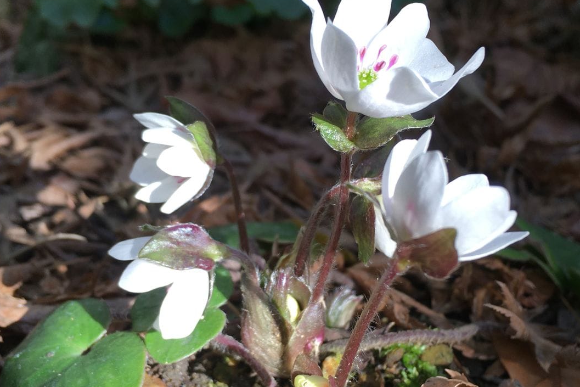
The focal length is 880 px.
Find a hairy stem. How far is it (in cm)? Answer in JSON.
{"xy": [338, 212], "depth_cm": 12.6}
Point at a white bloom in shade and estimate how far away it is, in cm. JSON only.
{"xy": [379, 52], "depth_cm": 12.5}
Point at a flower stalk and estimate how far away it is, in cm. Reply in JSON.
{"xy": [365, 320], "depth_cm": 11.9}
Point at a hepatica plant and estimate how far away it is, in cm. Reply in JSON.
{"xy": [297, 281], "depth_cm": 13.4}
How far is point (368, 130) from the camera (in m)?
0.119
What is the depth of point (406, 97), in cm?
11.3
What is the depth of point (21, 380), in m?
0.132
